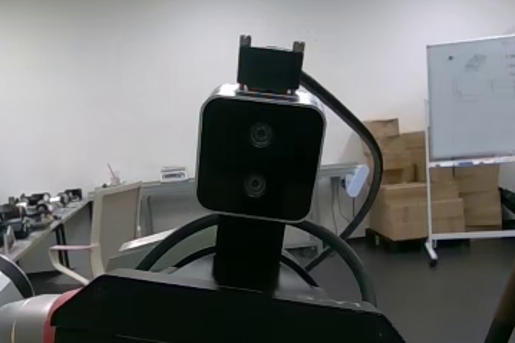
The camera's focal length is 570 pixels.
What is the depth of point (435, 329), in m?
3.203
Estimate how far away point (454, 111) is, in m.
4.328
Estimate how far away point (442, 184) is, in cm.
457.5
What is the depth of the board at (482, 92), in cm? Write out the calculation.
Physical size ≈ 87.6 cm
Edge pixels: (478, 40), (487, 156)
Size in pixels = √((487 - 478)² + (156 - 40)²) = 116 px
Depth = focal length · physical size / size in pixels = 570 · 87.6 / 116 = 430.4 cm
